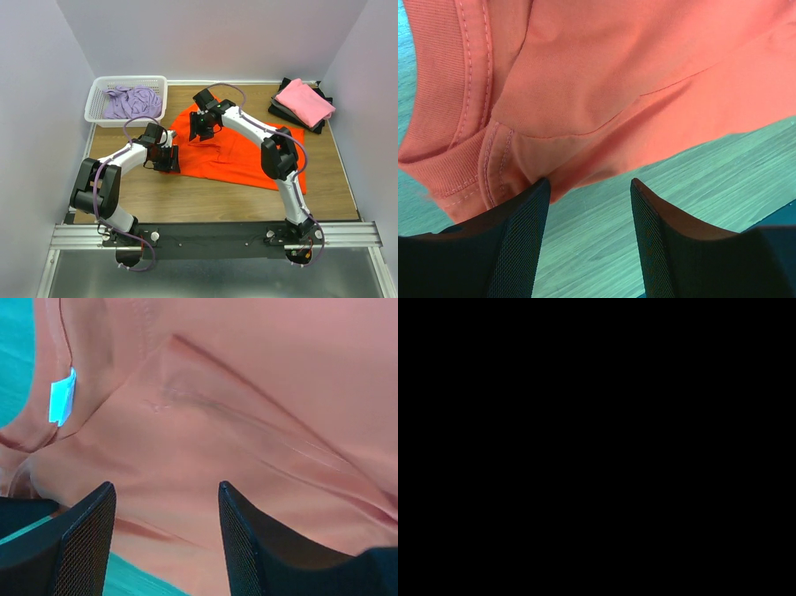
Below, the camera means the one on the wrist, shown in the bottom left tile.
Right now, the white tag at (62, 397) is 10.0 centimetres from the gripper tips.
